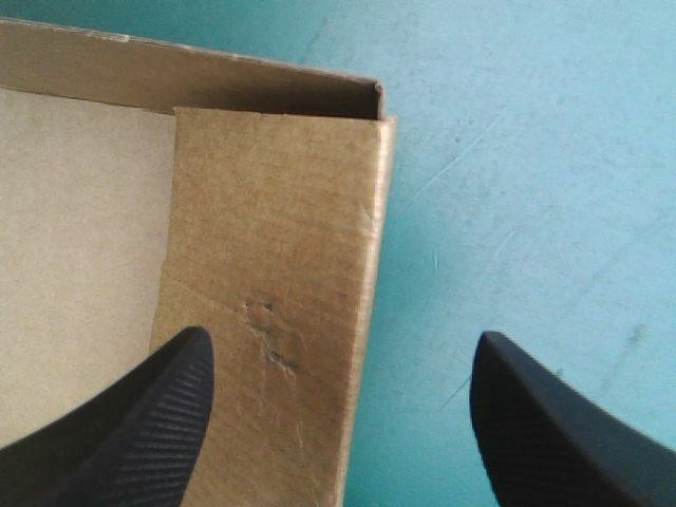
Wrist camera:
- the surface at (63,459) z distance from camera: 2.7 in
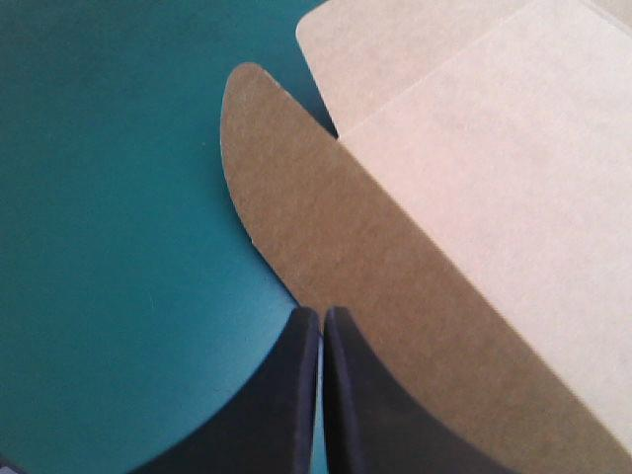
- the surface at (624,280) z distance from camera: 10.4 in
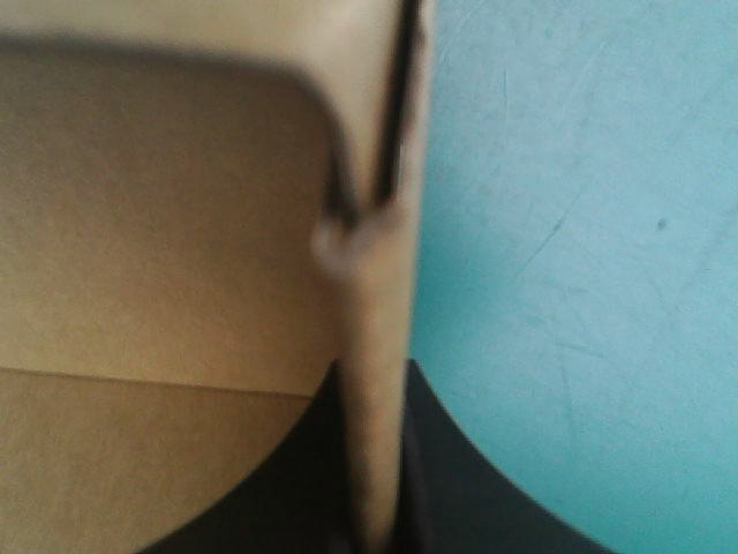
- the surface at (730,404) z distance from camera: 8.4 in
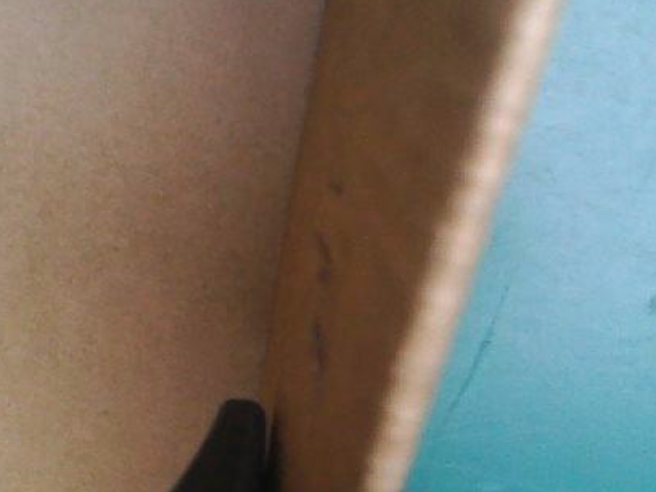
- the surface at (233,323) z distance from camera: 6.9 in
